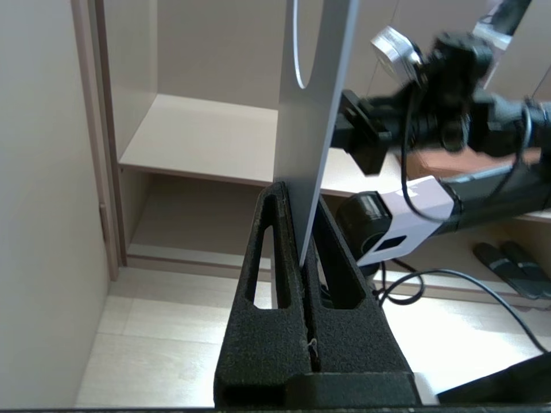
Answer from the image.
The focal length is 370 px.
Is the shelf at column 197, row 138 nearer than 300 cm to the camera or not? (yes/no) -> Yes.
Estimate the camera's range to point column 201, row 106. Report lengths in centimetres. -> The camera is 127.7 cm from point column 201, row 106.
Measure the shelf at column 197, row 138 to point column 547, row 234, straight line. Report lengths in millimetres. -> Around 1271 mm.
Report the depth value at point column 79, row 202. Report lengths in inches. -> The depth is 30.9 in.
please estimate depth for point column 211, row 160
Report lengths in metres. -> The depth is 1.036 m.
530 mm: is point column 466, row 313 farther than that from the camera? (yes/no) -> Yes.
